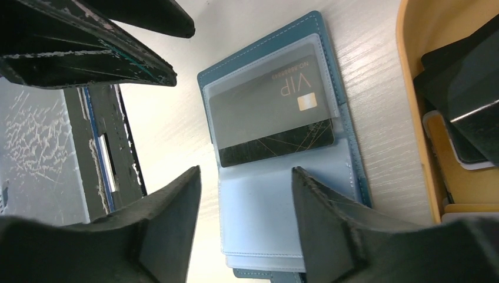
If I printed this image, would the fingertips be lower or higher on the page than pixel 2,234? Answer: The fingertips are higher in the image.
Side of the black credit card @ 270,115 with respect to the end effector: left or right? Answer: I'd say right.
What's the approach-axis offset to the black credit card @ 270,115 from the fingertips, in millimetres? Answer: Still 35 millimetres.
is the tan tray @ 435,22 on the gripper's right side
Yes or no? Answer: yes
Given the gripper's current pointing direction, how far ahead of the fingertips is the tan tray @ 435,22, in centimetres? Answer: Approx. 3.6 centimetres.
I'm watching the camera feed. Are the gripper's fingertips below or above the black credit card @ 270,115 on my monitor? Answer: In the photo, the gripper's fingertips are below the black credit card @ 270,115.
